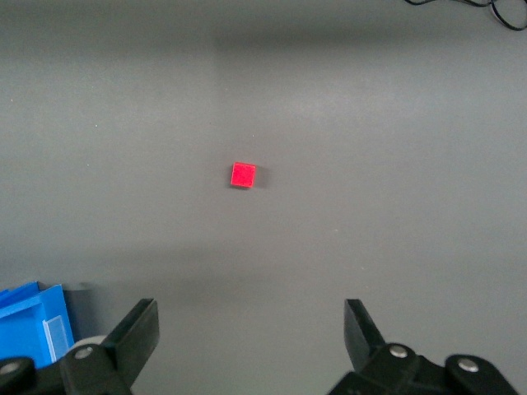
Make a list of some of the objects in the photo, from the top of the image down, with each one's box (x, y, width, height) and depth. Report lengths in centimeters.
- red cube: [231, 162, 25, 26], 54.1 cm
- blue plastic bin: [0, 282, 74, 86], 53.6 cm

